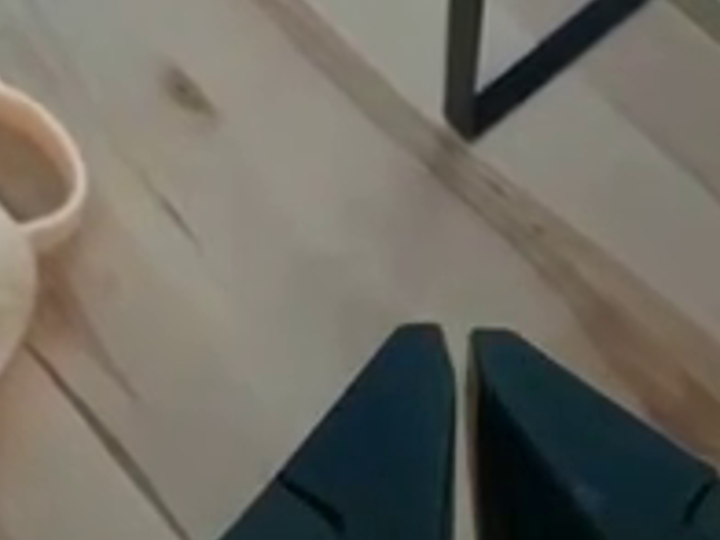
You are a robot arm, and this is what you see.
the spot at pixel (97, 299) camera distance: 35 centimetres
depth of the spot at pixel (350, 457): 8 centimetres
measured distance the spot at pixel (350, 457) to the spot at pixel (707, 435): 27 centimetres
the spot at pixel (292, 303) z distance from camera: 34 centimetres
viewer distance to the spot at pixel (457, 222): 35 centimetres
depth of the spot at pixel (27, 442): 34 centimetres
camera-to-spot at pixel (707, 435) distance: 33 centimetres
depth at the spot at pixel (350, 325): 34 centimetres
